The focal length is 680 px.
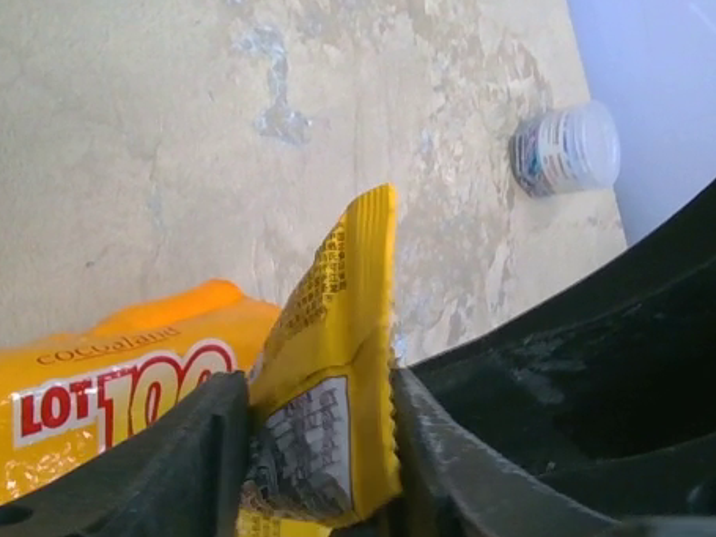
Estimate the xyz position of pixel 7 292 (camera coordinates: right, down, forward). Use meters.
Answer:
(-0.119, 0.008, 0.226)

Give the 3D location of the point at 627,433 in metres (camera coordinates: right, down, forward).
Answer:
(0.066, 0.040, 0.165)

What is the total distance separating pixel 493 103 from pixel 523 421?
344 millimetres

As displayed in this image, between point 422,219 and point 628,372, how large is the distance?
0.250 m

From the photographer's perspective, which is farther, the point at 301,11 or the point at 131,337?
the point at 301,11

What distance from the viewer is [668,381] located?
0.156 metres

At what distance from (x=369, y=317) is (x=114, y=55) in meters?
0.193

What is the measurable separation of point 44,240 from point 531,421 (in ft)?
0.577

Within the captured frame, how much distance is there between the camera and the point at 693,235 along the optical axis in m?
0.141

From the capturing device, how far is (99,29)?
0.844 feet

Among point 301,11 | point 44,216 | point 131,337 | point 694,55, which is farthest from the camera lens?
point 694,55

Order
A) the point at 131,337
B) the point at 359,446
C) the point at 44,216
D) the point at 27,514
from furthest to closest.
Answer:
the point at 44,216 → the point at 131,337 → the point at 359,446 → the point at 27,514

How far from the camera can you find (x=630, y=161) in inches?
24.55

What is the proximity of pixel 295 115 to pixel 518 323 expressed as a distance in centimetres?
20.5

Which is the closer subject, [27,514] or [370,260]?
[27,514]

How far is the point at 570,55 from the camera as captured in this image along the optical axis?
1.847 ft

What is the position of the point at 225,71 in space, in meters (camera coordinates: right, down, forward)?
(-0.059, -0.087, 0.300)

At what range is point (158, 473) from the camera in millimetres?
87

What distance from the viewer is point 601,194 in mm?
589

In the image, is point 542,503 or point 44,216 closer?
point 542,503

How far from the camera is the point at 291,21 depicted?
0.332 meters

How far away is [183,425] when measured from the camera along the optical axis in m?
0.106

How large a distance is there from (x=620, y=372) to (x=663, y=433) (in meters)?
0.021
